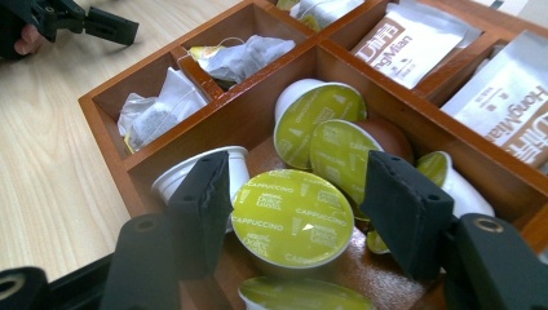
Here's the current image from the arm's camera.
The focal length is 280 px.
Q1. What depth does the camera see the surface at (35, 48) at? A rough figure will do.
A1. 28 cm

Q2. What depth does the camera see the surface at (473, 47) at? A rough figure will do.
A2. 14 cm

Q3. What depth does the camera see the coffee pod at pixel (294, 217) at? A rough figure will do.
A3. 12 cm

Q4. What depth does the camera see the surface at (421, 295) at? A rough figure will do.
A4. 13 cm

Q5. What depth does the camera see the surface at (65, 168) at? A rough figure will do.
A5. 21 cm

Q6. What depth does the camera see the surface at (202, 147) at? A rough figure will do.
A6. 15 cm

